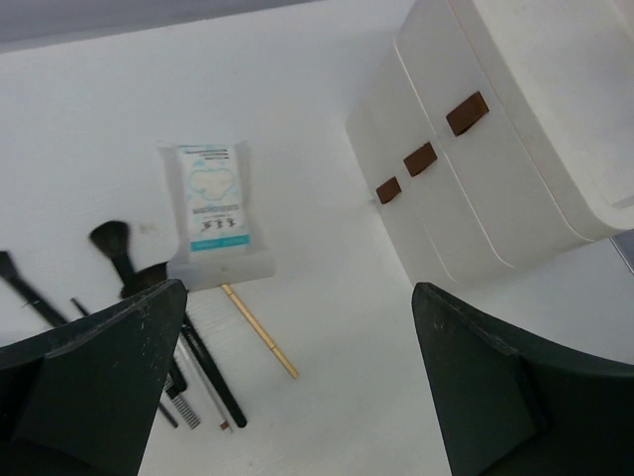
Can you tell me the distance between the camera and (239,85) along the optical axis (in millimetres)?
507

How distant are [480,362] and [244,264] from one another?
0.346 metres

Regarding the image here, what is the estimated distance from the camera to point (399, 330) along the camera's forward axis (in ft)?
1.515

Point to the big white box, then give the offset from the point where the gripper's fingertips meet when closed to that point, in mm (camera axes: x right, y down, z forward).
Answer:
(495, 198), offset (178, -60, 213)

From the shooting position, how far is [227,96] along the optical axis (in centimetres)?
49.7

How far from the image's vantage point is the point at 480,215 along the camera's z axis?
380mm

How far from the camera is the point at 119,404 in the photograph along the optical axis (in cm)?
10.1

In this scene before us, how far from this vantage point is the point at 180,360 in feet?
1.270

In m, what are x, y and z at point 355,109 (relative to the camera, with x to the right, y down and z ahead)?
(0.057, -0.181, 0.518)

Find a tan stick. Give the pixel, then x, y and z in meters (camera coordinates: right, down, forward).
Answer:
(260, 331), at (-0.056, 0.093, 0.414)

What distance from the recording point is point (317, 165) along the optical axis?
0.500 metres

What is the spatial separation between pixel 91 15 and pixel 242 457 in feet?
1.782

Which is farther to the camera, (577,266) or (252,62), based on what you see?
(577,266)

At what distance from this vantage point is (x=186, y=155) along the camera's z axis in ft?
1.378

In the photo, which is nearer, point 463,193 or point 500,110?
point 500,110

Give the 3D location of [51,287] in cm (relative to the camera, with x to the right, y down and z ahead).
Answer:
(-25.7, 4.2, 37.6)

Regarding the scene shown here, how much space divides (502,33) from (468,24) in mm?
36

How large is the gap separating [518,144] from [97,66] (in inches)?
18.67

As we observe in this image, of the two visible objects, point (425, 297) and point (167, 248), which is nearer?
point (425, 297)
